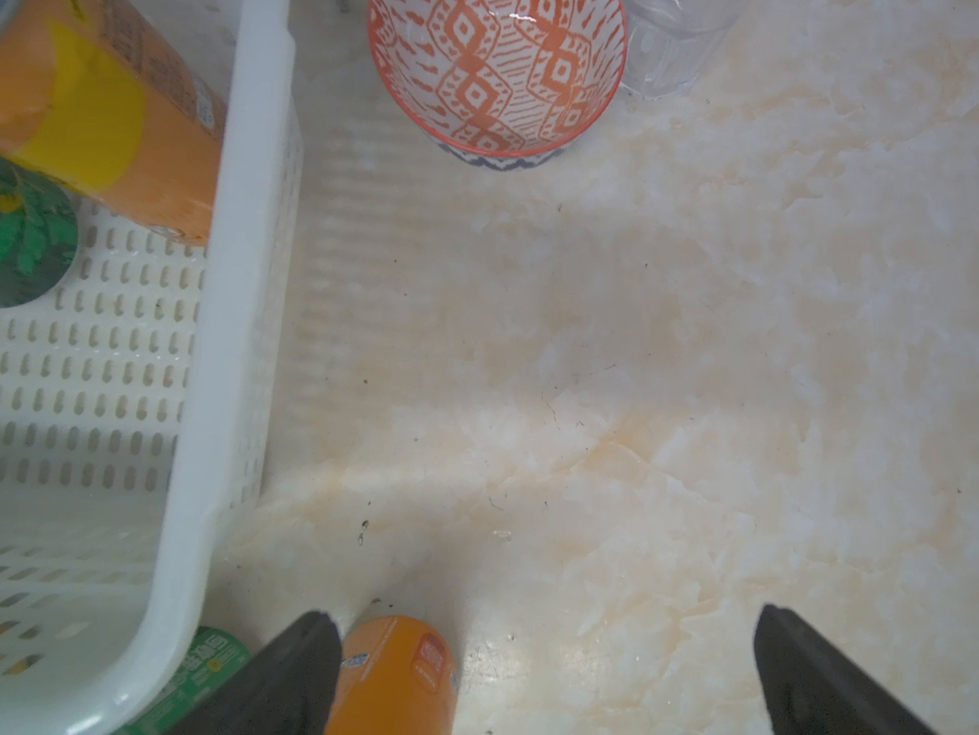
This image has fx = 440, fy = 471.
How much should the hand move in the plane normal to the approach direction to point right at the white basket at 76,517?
To line the gripper up with the white basket at 76,517 in its own frame, it should move 22 cm left and 6 cm down.
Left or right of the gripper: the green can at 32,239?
From what I can see, left.
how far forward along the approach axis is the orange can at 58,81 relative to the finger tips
Approx. 8 cm.
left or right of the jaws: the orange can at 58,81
Left, judging by the image.
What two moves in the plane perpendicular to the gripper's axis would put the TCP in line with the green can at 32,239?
In the tool frame, pointing the fingers straight at the green can at 32,239 calls for a shift of 23 cm left and 5 cm up.
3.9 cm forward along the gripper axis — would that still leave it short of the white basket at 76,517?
yes
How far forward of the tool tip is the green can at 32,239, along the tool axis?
Still 13 cm.
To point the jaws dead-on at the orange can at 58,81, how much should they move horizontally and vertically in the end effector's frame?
To center the orange can at 58,81 on the tool axis, the gripper moves 14 cm left and 10 cm up.
